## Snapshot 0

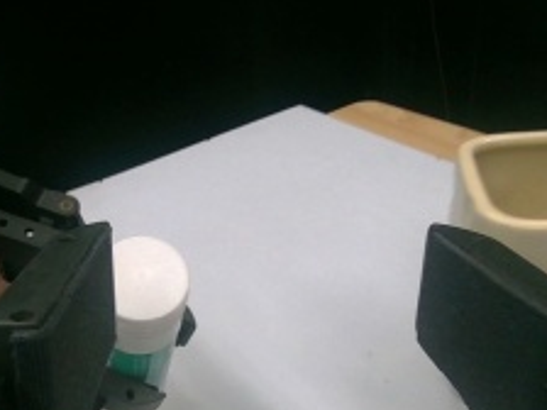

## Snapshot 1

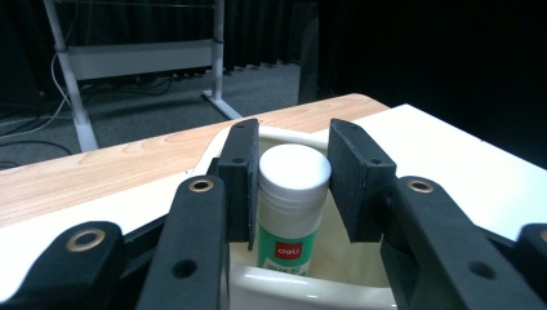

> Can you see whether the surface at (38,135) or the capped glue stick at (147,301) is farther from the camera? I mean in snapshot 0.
the surface at (38,135)
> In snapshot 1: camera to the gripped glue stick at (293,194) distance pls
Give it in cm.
9.6 cm
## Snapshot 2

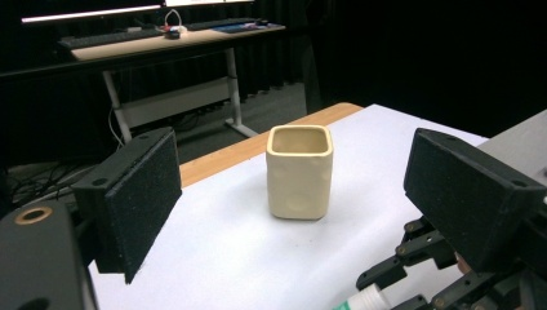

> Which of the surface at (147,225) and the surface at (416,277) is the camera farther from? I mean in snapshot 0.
the surface at (147,225)
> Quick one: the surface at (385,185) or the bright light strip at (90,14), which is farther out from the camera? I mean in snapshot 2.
the bright light strip at (90,14)
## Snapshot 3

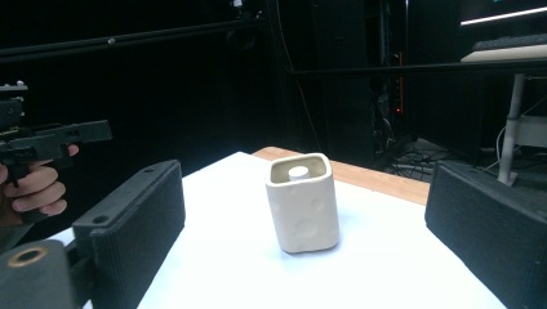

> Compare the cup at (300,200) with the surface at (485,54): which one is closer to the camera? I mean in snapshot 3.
the cup at (300,200)
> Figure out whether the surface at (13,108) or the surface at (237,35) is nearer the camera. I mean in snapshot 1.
the surface at (13,108)
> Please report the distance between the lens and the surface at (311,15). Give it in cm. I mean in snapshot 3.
158.2 cm
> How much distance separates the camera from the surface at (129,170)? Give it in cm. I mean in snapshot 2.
7.3 cm
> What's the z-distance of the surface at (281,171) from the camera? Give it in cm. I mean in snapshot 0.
49.6 cm
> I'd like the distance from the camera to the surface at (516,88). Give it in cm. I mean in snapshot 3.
127.6 cm
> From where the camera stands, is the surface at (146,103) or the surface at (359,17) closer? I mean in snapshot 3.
the surface at (146,103)
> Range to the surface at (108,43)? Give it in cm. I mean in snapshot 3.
102.6 cm
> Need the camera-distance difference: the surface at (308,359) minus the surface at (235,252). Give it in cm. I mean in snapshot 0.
-9.6 cm
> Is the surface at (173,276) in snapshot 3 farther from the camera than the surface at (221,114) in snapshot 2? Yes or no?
no
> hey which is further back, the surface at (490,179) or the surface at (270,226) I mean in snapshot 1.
the surface at (490,179)
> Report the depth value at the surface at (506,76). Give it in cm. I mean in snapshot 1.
82.5 cm
